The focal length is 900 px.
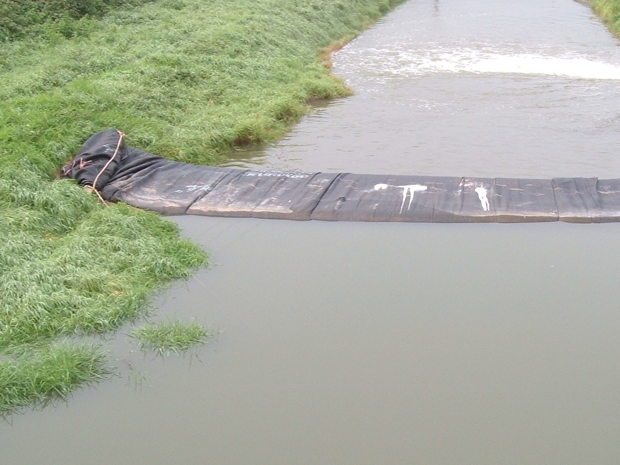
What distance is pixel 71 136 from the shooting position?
442 inches

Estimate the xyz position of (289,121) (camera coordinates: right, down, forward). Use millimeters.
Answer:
(-315, -1746, 14298)

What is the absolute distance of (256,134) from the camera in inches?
520

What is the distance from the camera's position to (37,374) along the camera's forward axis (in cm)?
671

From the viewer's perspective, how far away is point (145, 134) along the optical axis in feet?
38.7

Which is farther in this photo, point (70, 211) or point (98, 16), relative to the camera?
point (98, 16)

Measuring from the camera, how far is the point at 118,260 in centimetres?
863

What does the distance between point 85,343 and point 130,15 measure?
40.4 feet

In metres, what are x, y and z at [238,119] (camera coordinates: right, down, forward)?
(-1.04, -1.66, 13.41)

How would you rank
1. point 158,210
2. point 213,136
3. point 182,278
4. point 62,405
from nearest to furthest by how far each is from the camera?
point 62,405, point 182,278, point 158,210, point 213,136

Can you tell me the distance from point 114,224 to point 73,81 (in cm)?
488

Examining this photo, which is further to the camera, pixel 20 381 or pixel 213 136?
pixel 213 136

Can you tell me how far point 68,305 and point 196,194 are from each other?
2906mm

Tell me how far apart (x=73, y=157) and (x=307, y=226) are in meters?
3.05

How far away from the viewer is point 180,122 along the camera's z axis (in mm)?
13012

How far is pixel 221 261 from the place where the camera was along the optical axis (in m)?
8.94

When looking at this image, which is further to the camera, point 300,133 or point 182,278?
point 300,133

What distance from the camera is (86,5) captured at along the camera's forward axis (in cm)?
1819

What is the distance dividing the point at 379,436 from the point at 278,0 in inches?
652

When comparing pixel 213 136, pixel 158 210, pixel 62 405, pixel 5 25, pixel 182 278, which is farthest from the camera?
pixel 5 25

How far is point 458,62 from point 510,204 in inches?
376

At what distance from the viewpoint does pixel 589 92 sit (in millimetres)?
15757

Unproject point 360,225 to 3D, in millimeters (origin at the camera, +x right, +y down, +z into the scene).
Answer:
(545, -80, 9726)
